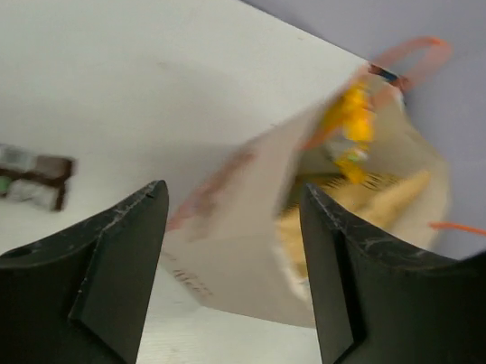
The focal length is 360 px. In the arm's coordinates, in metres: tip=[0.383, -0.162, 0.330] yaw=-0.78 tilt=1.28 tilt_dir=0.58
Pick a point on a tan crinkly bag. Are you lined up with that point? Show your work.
Tan crinkly bag: pixel (387, 201)
Going straight down, the gripper lands at: (78, 239)
Offset right in the image ≈ 0.228 m
Offset up in the image ≈ 0.031 m
Image right, in the arm's axes = (cos(yaw), sin(yaw)) = (cos(-0.78), sin(-0.78)) = (0.711, -0.703)
Image up, in the arm's axes = (-sin(yaw), cos(yaw)) = (0.703, 0.711)
Move = offset right × image right + offset up × image up = 0.228 × (0.711, -0.703) + 0.031 × (0.703, 0.711) = (0.184, -0.138) m
Goal = tip + move = (0.383, -0.162) + (0.184, -0.138) = (0.567, -0.300) m
Length of the move = √(0.184² + (-0.138)²) = 0.230 m
Lined up (within 0.02 m)? 0.230 ≥ 0.02, so no
